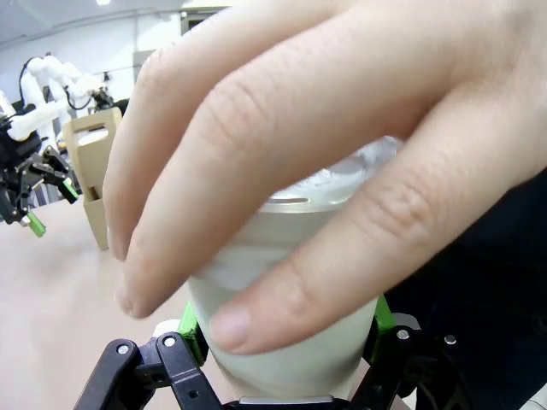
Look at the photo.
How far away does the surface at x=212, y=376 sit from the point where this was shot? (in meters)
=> about 0.273 meters
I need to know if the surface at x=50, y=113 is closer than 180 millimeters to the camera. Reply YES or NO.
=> NO
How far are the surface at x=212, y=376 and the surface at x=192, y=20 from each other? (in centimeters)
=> about 676.7 centimeters
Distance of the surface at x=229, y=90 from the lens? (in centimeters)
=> about 5.8 centimeters
